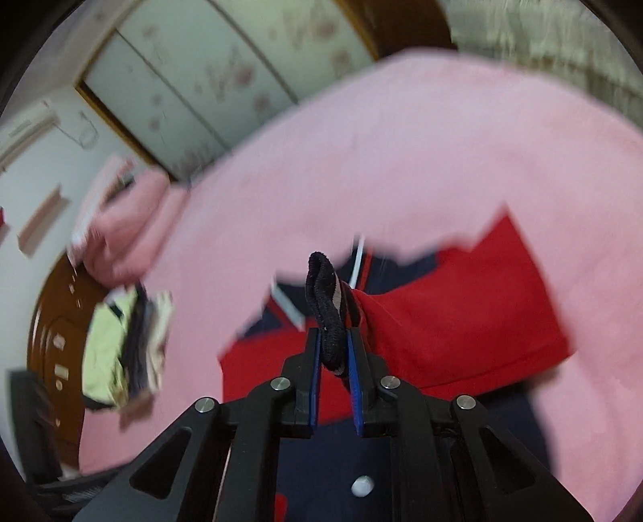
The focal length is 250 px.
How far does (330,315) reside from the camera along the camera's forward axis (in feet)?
0.38

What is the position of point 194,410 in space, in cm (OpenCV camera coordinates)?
(-4.3, 4.7, 6.2)

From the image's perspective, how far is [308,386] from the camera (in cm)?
8.1

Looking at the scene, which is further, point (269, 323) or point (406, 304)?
point (269, 323)

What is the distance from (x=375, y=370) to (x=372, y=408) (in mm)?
18

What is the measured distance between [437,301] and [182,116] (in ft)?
8.34

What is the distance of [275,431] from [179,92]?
99.66 inches

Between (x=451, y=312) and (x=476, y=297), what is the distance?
0.03 meters

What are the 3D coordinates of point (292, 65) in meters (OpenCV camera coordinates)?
(-0.272, -1.680, 1.539)

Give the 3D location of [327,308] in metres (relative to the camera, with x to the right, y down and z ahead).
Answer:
(0.001, 0.020, 0.117)

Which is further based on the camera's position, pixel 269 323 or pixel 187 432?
pixel 269 323

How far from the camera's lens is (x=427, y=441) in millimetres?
51

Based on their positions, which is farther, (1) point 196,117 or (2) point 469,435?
(1) point 196,117

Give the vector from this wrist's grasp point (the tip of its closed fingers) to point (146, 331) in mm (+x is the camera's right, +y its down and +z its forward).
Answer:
(-538, 157, 449)

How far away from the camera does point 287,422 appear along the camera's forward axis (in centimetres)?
6.8

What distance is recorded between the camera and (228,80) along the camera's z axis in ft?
5.04

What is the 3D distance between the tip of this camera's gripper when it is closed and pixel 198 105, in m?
2.44

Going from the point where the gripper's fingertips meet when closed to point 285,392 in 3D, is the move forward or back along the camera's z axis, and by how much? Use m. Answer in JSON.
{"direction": "back", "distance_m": 0.053}

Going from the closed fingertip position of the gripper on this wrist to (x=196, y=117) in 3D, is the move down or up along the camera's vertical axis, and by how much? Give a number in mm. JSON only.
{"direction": "up", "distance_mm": 1429}

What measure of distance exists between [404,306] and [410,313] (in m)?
0.01

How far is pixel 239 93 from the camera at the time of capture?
5.462 feet

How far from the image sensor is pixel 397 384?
3.09 inches

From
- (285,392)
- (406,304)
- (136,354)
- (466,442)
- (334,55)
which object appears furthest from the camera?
(334,55)

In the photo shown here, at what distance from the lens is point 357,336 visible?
0.362 ft

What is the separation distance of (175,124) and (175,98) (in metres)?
0.28

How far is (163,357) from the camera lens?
0.52 m

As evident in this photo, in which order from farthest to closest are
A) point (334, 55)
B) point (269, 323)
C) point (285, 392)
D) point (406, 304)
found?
point (334, 55)
point (269, 323)
point (406, 304)
point (285, 392)
